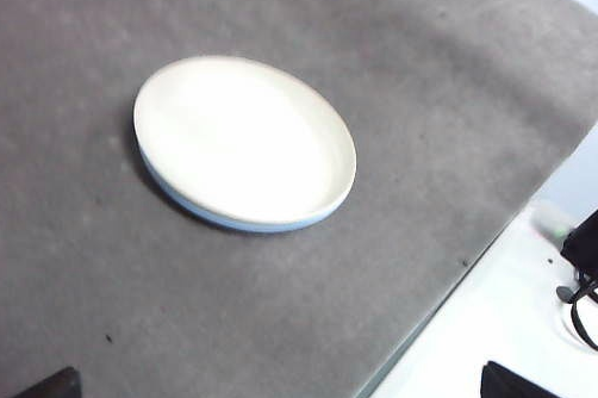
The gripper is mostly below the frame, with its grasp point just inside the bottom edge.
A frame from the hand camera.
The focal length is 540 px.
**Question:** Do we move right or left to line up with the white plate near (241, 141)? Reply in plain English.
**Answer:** I'm going with left.

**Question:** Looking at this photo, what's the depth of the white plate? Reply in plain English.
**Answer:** 510 mm from the camera.

